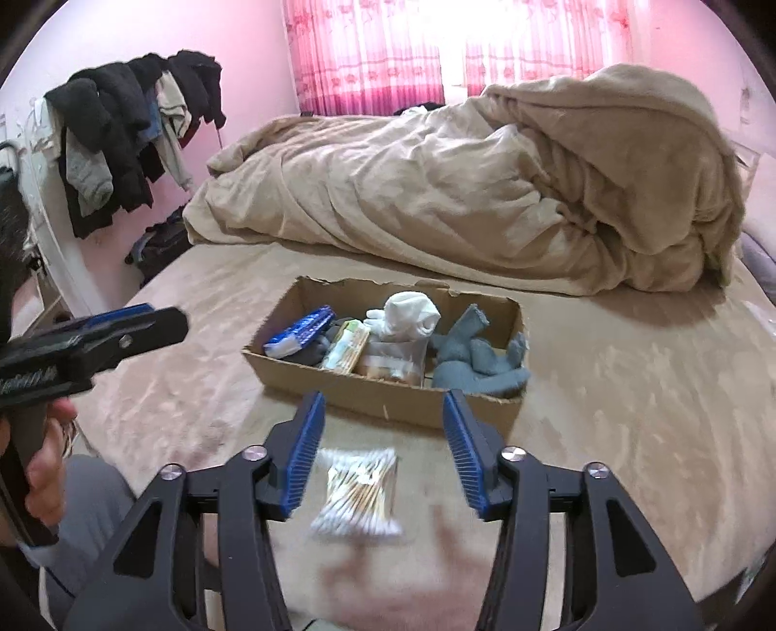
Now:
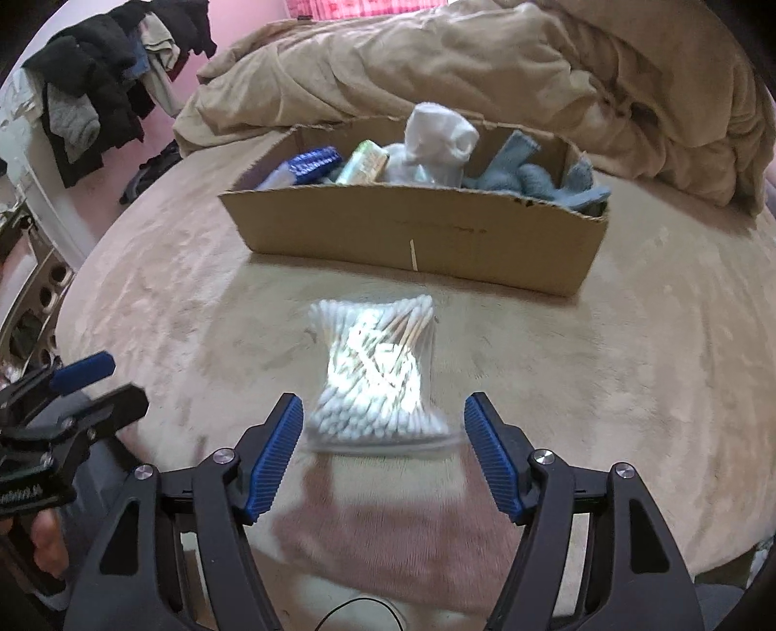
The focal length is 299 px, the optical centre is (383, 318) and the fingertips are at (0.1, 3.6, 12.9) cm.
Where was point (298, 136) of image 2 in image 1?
[300, 288]
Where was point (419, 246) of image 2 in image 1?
[389, 409]
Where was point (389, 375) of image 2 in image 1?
[365, 499]
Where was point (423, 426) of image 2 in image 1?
[385, 529]
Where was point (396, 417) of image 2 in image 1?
[368, 523]
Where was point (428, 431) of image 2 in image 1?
[388, 532]
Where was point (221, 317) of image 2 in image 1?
[244, 440]
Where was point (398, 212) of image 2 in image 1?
[374, 393]
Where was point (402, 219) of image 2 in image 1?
[377, 395]
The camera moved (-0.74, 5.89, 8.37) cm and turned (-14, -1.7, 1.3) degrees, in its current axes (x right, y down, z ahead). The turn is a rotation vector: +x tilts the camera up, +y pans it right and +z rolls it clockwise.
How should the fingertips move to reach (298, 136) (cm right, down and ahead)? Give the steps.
In image 1: (300, 288)
Lens distortion: too large to triangulate
Depth ≈ 24.4 cm
Right of the camera ≈ -8.3 cm
Down from the camera ≈ -17.7 cm
Offset = (right, down, depth) - fingertips = (-8.3, -17.7, 24.4) - (0.1, 3.6, 12.9) = (-8.4, -21.3, 11.5) cm
Would the fingertips close on that exact spot? no
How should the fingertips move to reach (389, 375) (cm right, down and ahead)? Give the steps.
In image 1: (365, 499)
Lens distortion: too large to triangulate
Depth ≈ 13.5 cm
Right of the camera = (x - centre x) * depth / focal length = (389 - 383) * 13.5 / 299 = 0.3 cm
Down from the camera = (y - centre y) * depth / focal length = (375 - 318) * 13.5 / 299 = 2.6 cm
Offset = (right, down, depth) - fingertips = (0.3, 2.6, 13.5) - (0.1, 3.6, 12.9) = (0.2, -1.0, 0.6) cm
Would the fingertips close on that exact spot? maybe
